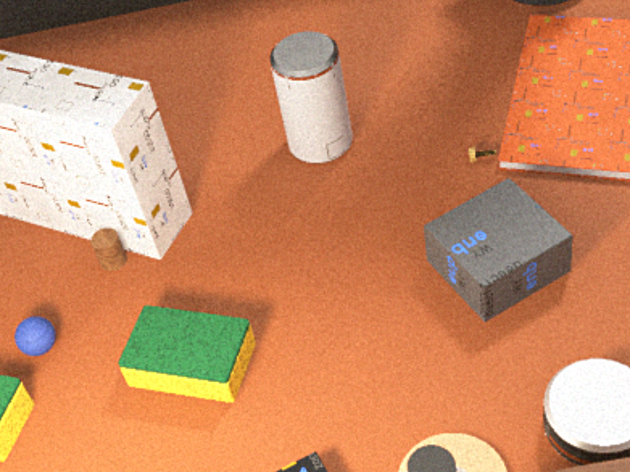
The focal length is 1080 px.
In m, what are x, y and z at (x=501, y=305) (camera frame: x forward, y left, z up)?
(0.935, -0.162, -0.060)

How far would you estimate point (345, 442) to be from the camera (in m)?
0.880

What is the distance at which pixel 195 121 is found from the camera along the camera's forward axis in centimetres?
116.6

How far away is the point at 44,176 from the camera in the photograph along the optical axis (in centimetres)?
101.8

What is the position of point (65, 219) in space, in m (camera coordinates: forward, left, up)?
(1.063, 0.245, 0.016)

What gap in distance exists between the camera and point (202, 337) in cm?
92.7

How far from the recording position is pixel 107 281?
1.033 metres

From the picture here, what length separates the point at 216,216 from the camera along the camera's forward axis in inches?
42.06

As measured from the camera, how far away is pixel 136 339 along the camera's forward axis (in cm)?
93.6

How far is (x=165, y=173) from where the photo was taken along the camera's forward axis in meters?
1.010

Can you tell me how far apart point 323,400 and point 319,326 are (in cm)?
7.8

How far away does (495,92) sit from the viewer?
1.129 m

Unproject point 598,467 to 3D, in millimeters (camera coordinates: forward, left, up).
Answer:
(771, -202, -166)
